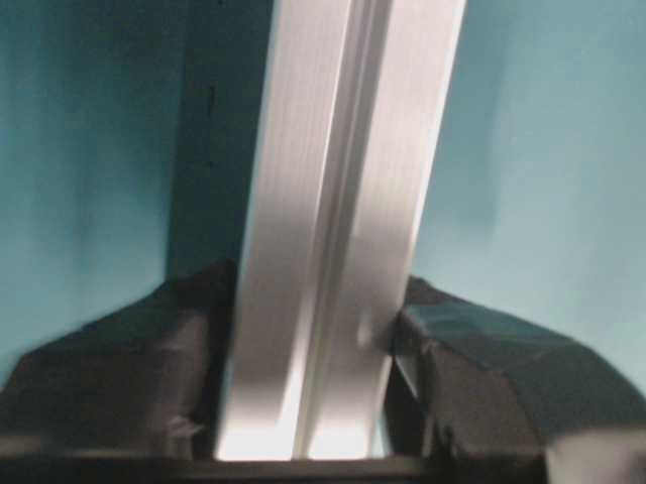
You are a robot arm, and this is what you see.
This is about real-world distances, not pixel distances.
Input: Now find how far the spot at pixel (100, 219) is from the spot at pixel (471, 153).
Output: The distance is about 9.6 cm.
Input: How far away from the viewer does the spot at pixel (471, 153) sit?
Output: Close to 16.6 cm.
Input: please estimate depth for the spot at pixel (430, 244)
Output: 17.2 cm or so.
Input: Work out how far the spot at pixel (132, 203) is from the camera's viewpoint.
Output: Close to 16.0 cm.
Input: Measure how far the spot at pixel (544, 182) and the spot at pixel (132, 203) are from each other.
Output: 10.6 cm
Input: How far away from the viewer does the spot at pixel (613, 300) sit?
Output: Maybe 18.0 cm.
